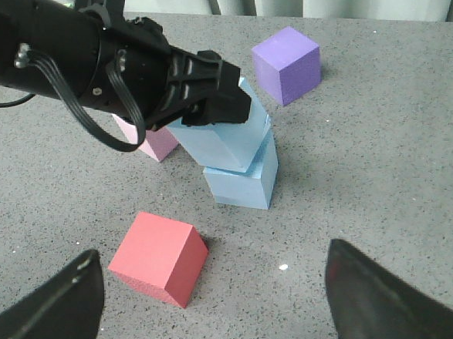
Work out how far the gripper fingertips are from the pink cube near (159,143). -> 357 millimeters
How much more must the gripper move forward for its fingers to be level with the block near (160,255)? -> 189 millimeters
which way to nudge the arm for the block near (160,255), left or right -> Left
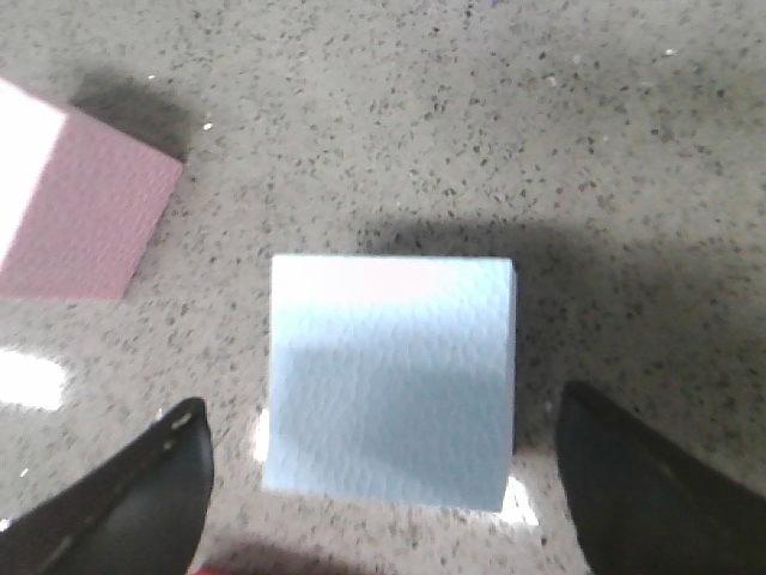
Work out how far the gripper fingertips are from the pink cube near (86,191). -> 131 millimeters
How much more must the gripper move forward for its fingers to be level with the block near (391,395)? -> 21 millimeters
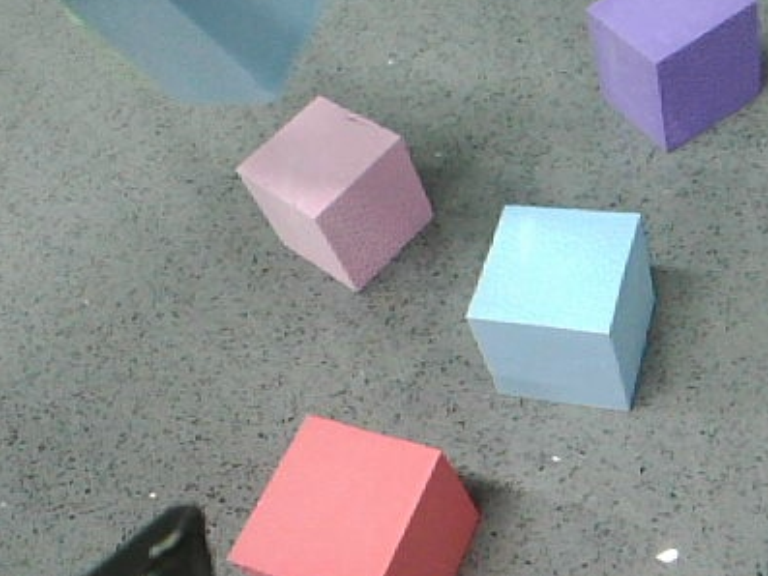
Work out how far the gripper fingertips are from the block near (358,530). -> 228 millimeters
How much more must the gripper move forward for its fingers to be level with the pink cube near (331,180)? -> 339 millimeters
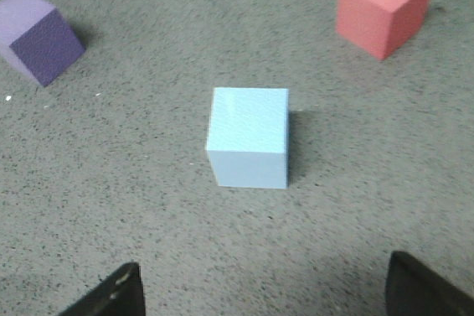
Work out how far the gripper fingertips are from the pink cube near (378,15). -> 330 millimeters
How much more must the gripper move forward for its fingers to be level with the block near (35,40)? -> 319 millimeters
